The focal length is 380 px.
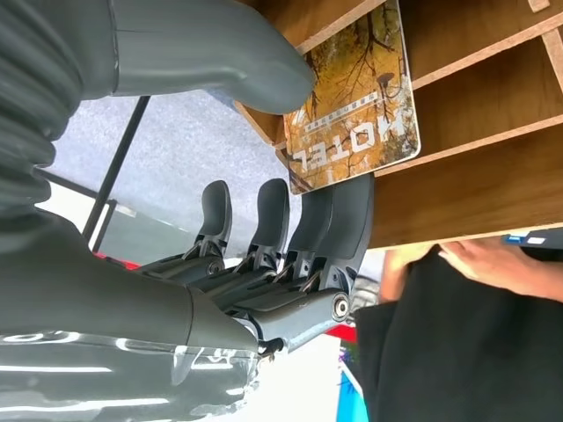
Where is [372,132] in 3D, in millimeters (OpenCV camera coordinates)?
(27, -23, 110)

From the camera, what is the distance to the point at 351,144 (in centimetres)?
11.5

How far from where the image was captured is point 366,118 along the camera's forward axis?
4.39 inches

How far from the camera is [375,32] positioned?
111 millimetres

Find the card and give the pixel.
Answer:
(353, 100)

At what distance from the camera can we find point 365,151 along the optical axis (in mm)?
111

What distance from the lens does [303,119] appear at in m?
0.131

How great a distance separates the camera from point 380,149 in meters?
0.107

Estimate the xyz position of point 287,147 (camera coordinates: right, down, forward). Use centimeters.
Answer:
(0.2, -2.3, 13.7)

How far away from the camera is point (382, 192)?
0.159m

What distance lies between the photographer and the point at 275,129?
14.3 centimetres

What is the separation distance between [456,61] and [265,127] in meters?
0.069
